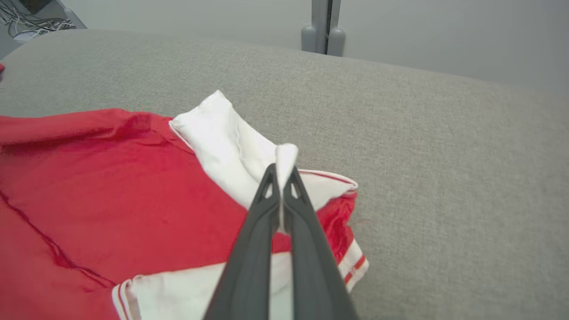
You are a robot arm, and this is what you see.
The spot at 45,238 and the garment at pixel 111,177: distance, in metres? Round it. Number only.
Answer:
0.08
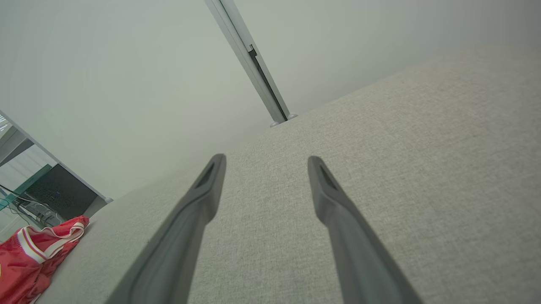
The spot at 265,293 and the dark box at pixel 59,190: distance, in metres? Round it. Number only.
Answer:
2.46
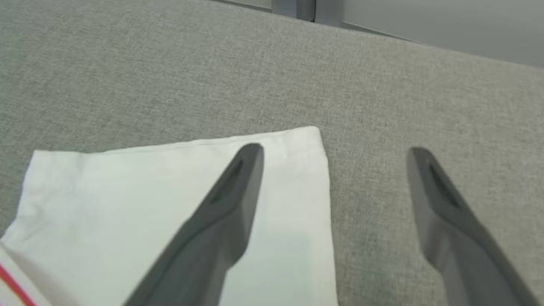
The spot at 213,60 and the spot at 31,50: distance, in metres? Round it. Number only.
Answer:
0.10
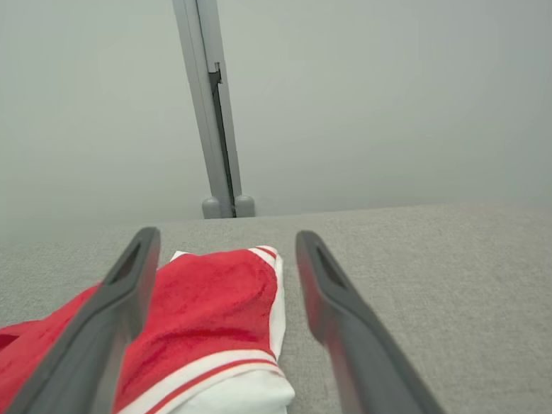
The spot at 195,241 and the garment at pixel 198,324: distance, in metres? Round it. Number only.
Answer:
0.18
